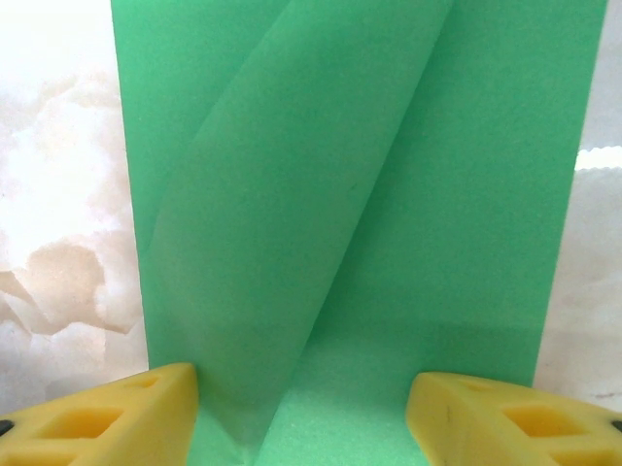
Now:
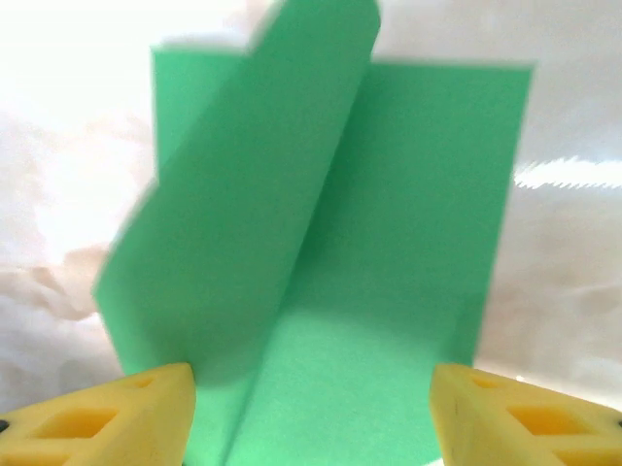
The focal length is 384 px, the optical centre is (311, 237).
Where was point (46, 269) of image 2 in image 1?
[9, 273]
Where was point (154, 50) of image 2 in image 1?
out of view
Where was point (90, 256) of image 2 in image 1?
[57, 256]
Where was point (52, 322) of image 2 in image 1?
[22, 338]
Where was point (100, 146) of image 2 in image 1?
[62, 114]
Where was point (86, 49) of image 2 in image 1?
out of view
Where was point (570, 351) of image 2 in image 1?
out of view
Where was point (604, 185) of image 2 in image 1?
out of view
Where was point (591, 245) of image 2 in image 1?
out of view
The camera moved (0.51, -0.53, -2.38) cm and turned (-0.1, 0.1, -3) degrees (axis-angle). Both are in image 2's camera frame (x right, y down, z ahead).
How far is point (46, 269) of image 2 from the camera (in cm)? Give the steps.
Match in image 1: (9, 273)
Lens distortion: small
Corrected for the turn = (9, 273) rotated by (0.1, -0.1, 3) degrees = (6, 256)
Disparity in x = 6 - 46 = -40 px
Pixels from centre = 6 - 311 = -305 px
Depth = (focal length * move right - pixels from centre * move ahead) / disparity = (384 * 0.51 - (-305) * (-2.38)) / (-40) = (195.84 - 725.9) / (-40) = -530.06 / (-40) = 13.3 cm
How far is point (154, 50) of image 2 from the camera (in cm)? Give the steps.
Match in image 1: out of view, so can't triangulate
Depth by eye ~ 10.4 cm
